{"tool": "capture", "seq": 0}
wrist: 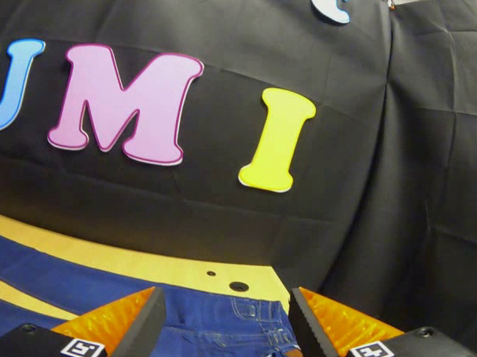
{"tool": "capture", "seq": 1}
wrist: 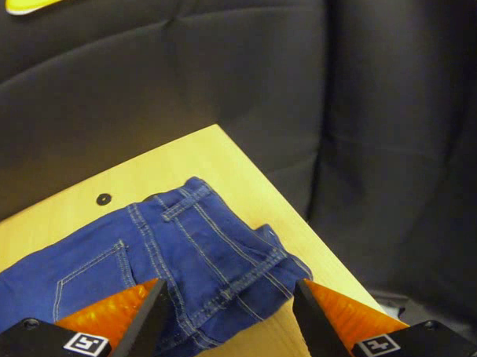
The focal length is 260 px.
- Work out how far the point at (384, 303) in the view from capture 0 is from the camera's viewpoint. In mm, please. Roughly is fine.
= 652
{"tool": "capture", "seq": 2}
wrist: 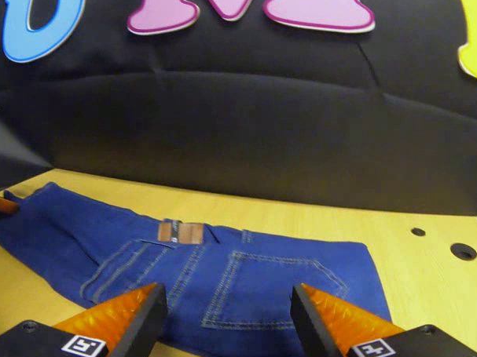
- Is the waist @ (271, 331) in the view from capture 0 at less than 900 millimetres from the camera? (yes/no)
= Yes
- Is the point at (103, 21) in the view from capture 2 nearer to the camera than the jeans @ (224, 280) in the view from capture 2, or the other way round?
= jeans @ (224, 280) in the view from capture 2
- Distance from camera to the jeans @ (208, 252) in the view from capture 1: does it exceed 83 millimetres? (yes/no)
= Yes
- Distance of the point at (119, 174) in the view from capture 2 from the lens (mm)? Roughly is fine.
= 502
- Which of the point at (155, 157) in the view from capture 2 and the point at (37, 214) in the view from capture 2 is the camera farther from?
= point at (155, 157) in the view from capture 2
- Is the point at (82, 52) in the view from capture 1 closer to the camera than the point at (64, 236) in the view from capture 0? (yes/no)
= Yes
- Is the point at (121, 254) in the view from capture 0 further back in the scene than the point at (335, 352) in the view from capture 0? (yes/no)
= Yes
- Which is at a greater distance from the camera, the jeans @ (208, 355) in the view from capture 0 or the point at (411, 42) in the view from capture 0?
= point at (411, 42) in the view from capture 0
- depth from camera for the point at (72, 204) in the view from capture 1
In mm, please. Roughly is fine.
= 298
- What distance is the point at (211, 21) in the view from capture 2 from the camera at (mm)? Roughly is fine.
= 290
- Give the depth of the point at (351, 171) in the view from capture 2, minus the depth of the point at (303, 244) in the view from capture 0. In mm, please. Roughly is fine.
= -386
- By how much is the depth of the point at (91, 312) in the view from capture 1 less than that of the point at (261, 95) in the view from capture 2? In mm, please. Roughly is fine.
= 261
